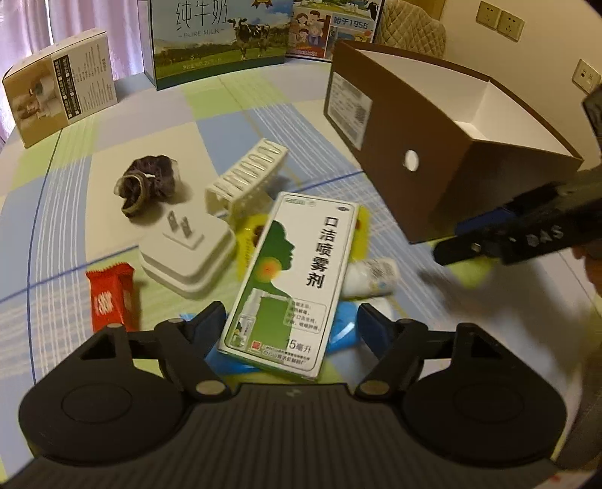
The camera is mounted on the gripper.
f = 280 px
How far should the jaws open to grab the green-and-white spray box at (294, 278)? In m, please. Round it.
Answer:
around 0.05 m
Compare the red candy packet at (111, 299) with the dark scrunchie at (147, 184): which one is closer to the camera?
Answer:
the red candy packet
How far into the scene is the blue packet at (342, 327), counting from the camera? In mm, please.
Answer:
around 164 mm
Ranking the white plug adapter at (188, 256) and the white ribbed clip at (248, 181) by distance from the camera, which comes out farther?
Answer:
the white ribbed clip
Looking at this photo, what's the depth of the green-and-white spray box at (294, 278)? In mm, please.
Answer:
around 153 mm
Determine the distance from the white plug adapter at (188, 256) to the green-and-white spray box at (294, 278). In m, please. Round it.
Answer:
around 0.08 m
